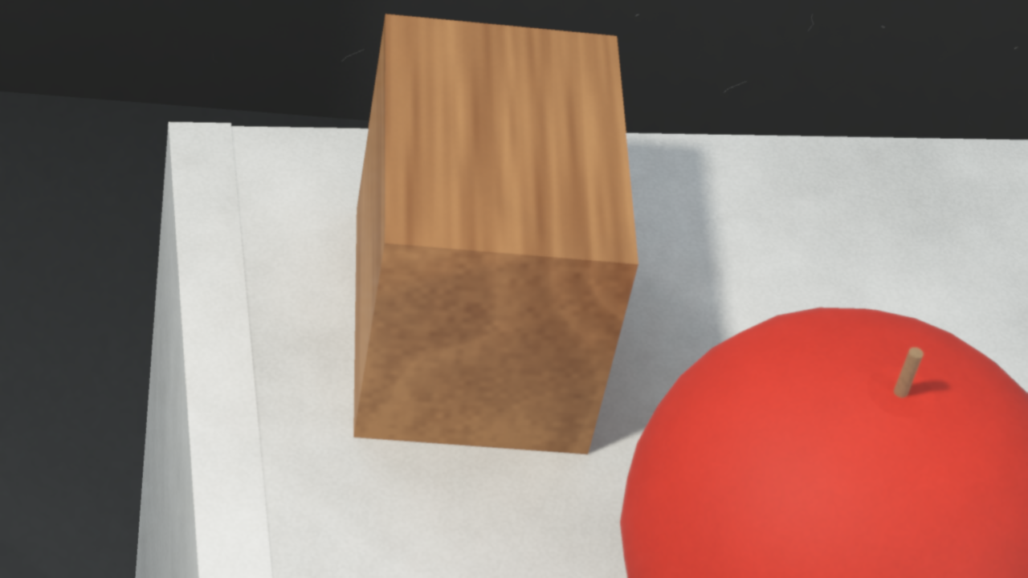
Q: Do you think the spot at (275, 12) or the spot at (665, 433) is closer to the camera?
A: the spot at (665, 433)
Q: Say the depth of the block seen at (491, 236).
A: 0.480m
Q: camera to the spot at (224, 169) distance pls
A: 0.562m
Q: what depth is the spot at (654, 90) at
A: 0.910m
